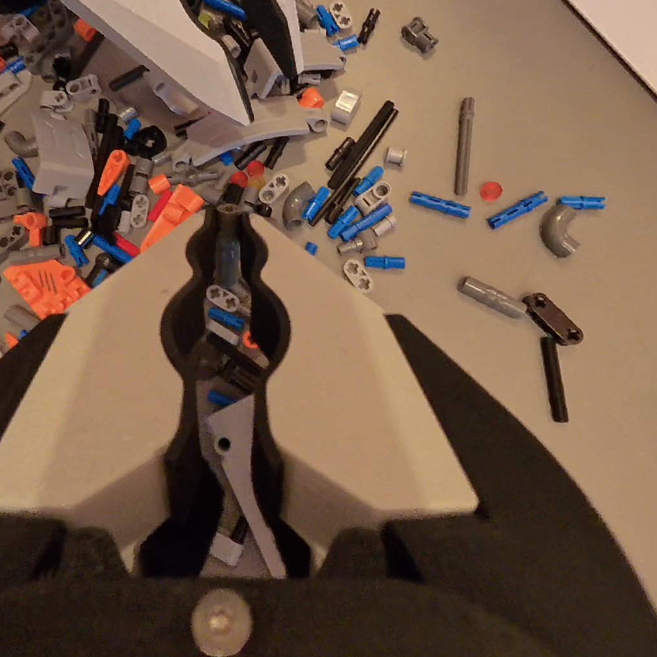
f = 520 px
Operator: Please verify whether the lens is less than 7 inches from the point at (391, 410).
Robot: Yes.
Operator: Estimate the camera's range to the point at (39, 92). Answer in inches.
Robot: Approx. 8.7 inches.
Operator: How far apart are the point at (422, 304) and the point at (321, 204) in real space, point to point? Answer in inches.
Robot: Approx. 2.3 inches.
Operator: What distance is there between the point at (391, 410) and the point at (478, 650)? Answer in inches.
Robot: Approx. 1.2 inches.
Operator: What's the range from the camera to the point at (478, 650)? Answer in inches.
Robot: Approx. 2.2 inches.
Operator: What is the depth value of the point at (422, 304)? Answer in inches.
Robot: Approx. 8.8 inches.
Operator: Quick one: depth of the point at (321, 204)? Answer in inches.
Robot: Approx. 8.7 inches.
